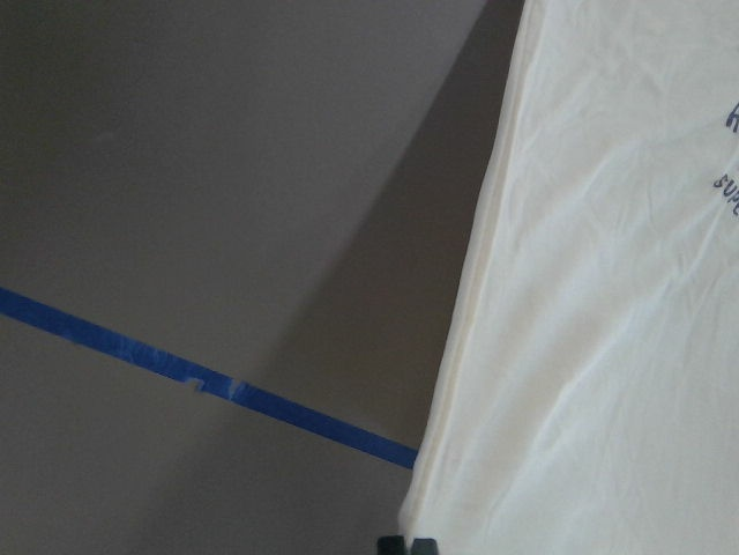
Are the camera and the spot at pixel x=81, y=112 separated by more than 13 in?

No.

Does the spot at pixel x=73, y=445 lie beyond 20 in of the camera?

No.

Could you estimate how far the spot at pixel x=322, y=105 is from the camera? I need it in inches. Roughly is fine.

9

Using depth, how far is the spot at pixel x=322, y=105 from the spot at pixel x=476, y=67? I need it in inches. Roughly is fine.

3

